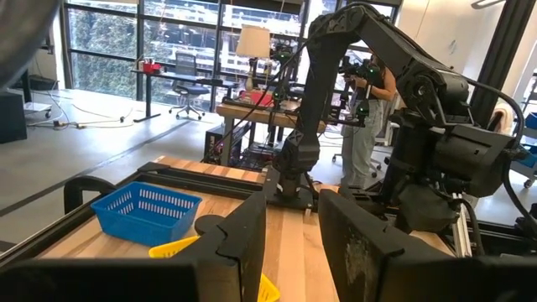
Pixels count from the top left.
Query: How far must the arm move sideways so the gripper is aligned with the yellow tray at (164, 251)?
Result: Approximately 15.7 cm to the left.
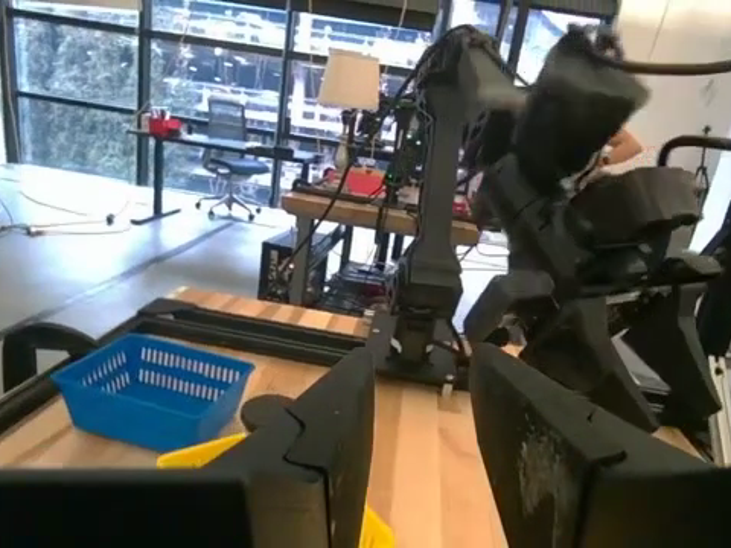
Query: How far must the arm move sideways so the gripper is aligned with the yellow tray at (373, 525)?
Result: Approximately 1.7 cm to the left.
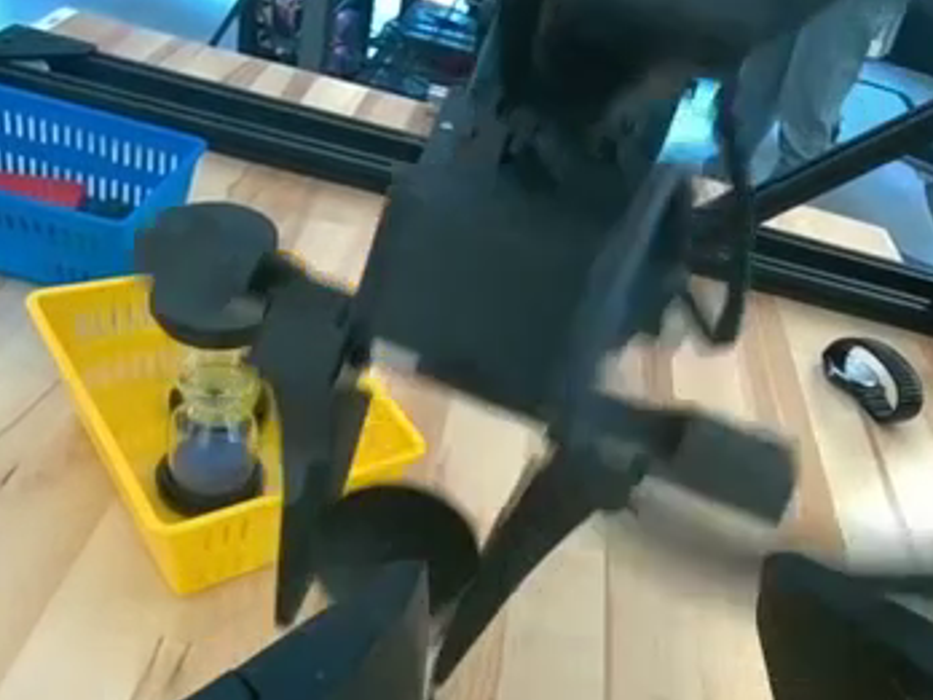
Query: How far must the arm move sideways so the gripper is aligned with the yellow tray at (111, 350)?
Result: Approximately 20.0 cm to the left.
